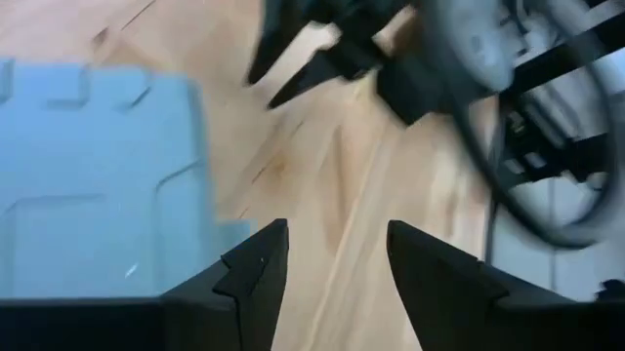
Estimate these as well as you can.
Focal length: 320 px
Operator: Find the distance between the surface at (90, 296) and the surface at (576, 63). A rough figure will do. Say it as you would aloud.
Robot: sixty-one centimetres
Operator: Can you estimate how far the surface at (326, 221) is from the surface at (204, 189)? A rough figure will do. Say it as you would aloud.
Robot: thirteen centimetres
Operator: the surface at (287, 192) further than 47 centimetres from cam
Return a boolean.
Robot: false
